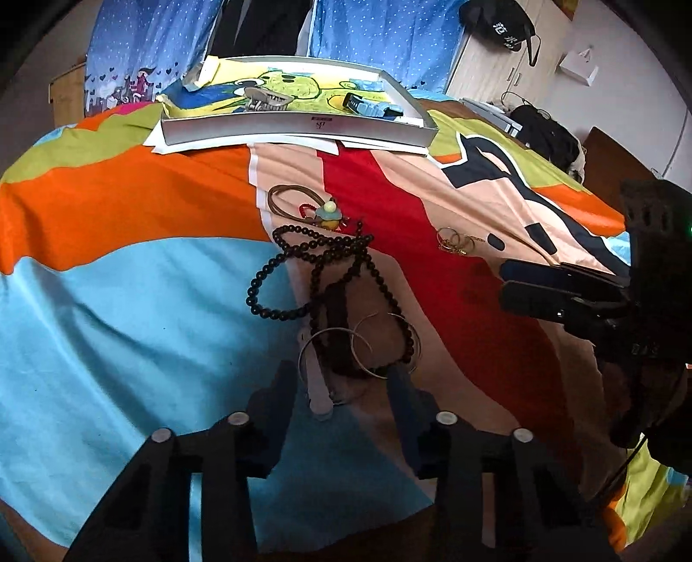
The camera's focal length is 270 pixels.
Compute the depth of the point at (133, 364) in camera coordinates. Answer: 107 mm
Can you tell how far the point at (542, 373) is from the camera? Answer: 167 mm
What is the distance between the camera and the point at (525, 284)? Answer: 122 mm
